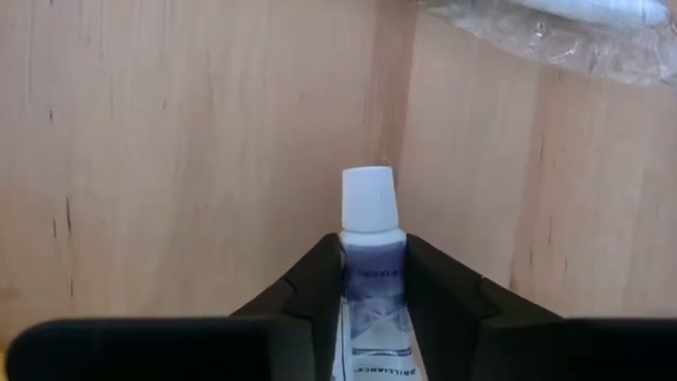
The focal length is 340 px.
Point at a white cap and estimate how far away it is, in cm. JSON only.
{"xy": [368, 201], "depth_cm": 9.8}
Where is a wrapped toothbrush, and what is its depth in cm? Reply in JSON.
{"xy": [572, 25], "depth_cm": 12.0}
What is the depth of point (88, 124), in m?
0.11
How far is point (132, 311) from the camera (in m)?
0.12
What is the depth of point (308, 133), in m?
0.12
